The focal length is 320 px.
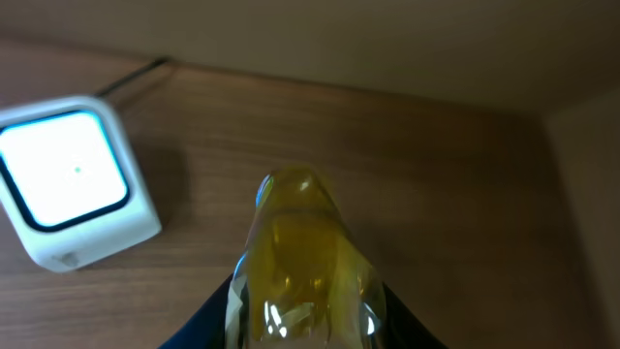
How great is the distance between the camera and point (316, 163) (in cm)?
40.3

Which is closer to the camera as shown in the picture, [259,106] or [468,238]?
[259,106]

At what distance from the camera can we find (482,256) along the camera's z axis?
0.444 m

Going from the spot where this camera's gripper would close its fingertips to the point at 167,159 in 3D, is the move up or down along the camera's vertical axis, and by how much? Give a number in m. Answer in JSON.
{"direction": "up", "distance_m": 0.051}

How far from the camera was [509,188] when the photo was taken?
50.4 centimetres

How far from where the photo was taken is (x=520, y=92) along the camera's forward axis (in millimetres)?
511

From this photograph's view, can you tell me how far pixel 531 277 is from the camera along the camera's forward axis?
46.2 cm

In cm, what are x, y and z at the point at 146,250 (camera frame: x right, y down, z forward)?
(-15.9, 7.6, 31.0)

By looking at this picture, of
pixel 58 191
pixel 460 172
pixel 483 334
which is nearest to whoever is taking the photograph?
pixel 58 191

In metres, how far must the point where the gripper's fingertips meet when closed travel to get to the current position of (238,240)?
0.261

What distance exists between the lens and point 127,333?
0.933 ft

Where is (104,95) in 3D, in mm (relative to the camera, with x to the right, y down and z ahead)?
(-222, -86, 341)

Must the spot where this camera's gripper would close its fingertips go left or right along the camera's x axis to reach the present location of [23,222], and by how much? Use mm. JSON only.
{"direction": "left", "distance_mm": 209}

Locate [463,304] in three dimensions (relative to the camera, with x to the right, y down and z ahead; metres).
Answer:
(0.206, 0.172, 0.409)

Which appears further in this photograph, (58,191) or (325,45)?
(325,45)

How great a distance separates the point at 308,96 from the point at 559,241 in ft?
1.536

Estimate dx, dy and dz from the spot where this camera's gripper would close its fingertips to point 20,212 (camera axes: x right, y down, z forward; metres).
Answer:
(-0.210, -0.006, 0.134)

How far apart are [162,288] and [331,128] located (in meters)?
0.275

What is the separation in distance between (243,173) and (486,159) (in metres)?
0.392

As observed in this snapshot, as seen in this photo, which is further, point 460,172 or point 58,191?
point 460,172

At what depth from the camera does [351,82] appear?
453mm

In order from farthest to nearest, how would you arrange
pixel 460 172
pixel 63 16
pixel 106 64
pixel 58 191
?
pixel 460 172, pixel 106 64, pixel 63 16, pixel 58 191

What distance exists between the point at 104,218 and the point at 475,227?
46.0cm

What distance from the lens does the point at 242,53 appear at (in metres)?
0.375

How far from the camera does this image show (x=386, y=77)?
0.443 metres

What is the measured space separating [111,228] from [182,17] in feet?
0.699

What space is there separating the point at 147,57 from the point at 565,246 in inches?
26.57
